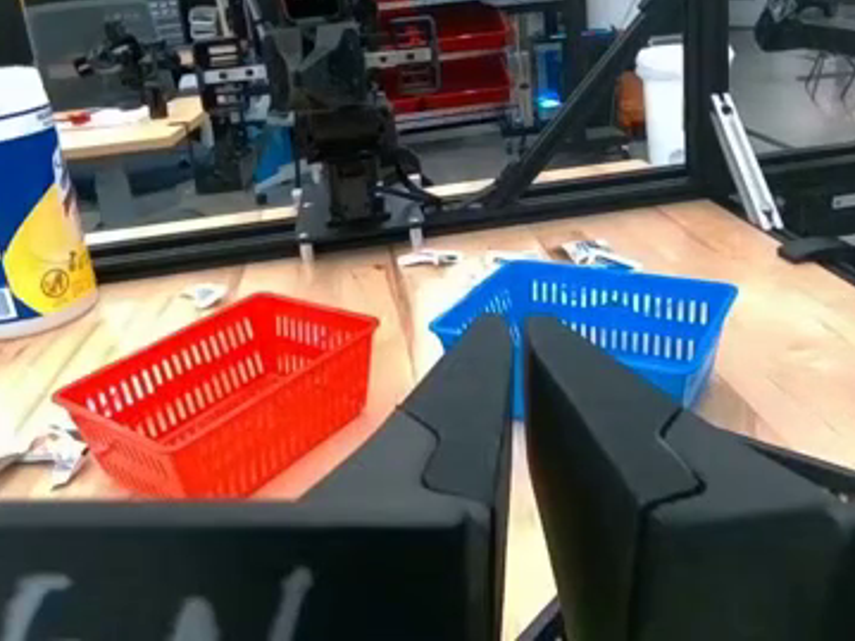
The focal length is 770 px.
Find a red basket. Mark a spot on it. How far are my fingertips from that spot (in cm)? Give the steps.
Where the fingertips would meet: at (521, 354), depth: about 11.0 cm
Red basket: at (196, 382), depth: about 47.6 cm
Forward = object depth - fingertip depth = 47.6 - 11.0 = 36.6 cm
Right of the fingertips: about -16.7 cm
Down from the fingertips: about 8.2 cm
Distance = sqrt(forward^2 + right^2 + down^2) = sqrt(36.6^2 + (-16.7)^2 + 8.2^2) = 41.1 cm
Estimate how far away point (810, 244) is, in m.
0.64
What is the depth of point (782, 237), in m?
0.69
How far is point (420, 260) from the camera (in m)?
0.71
